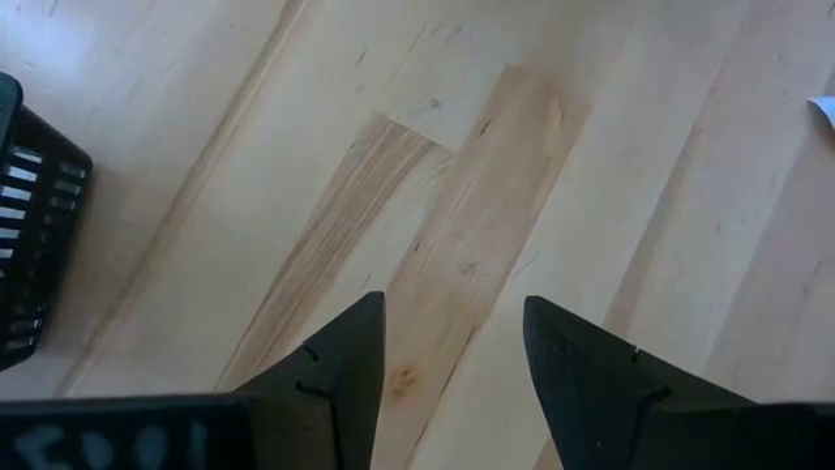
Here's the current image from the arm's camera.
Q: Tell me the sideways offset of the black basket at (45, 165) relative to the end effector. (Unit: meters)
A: To be in line with the black basket at (45, 165), the fingertips should slide 0.15 m left.
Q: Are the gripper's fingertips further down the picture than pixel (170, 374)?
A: No.
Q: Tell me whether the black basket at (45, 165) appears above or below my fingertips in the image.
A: The black basket at (45, 165) appears above the fingertips in the image.
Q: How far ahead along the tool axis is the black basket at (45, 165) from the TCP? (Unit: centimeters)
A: In the pointing direction, the distance still to close between the jaws and the black basket at (45, 165) is 5 cm.
